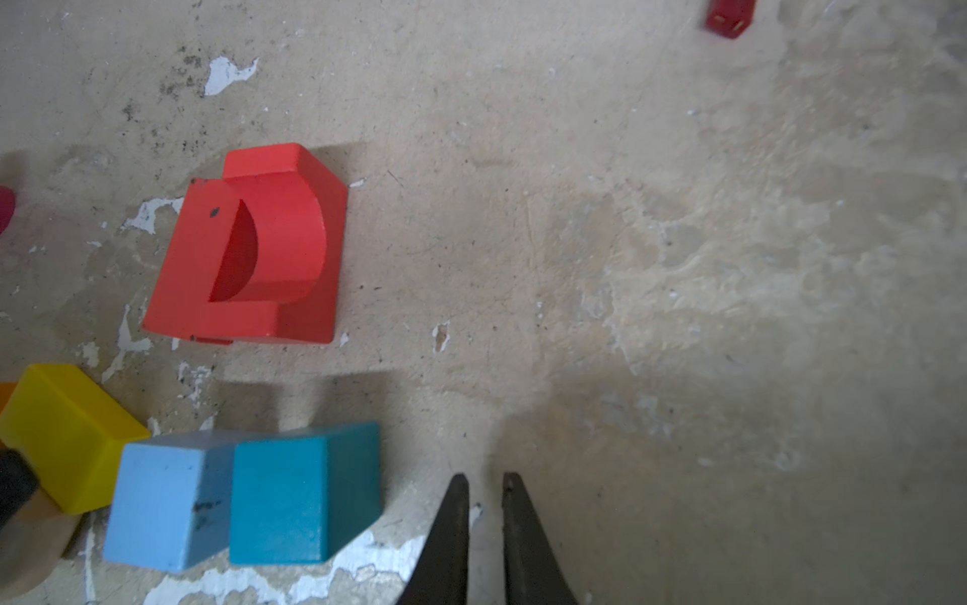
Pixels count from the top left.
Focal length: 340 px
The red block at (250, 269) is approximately 2.8 inches in width.
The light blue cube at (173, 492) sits 3.8 inches from the camera.
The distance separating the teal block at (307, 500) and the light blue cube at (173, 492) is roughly 1.7 inches.
